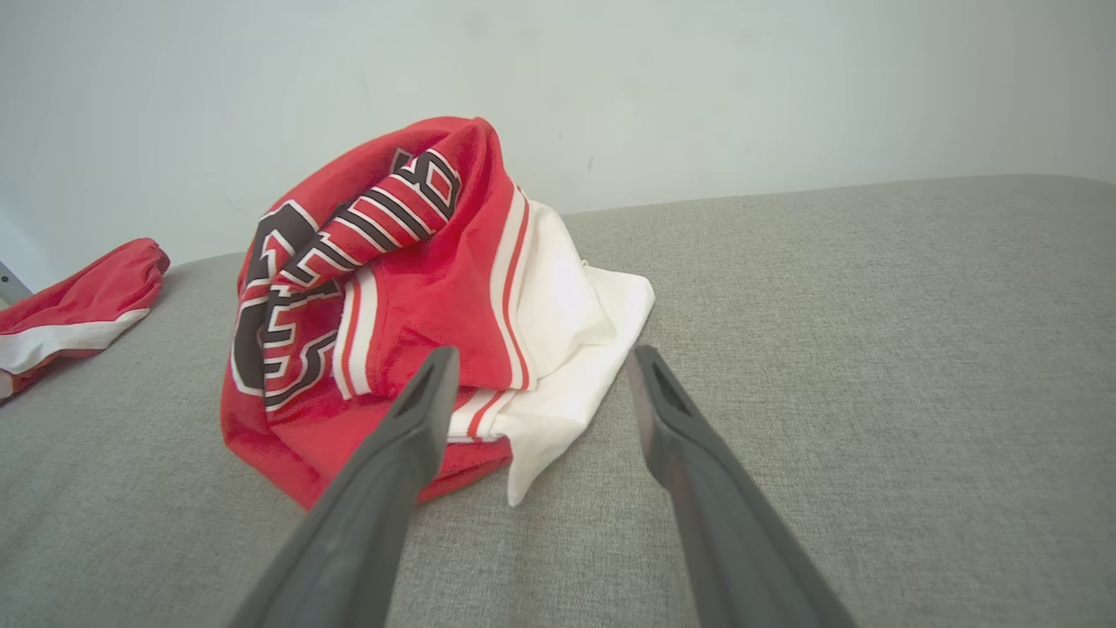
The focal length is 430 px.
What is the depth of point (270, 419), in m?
0.175
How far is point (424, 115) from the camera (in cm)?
50.1
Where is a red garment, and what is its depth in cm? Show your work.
Position in the image: (381, 273)
Opposite edges: (224, 385), (527, 223)
Size in pixels = √((527 − 224)² + (385 − 223)²) = 344 px
Actual size ≈ 14.8 cm
Distance from the camera = focal length × actual size ÷ size in pixels = 430 × 14.8 ÷ 344 = 18.5 cm
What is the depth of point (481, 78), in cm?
46.6
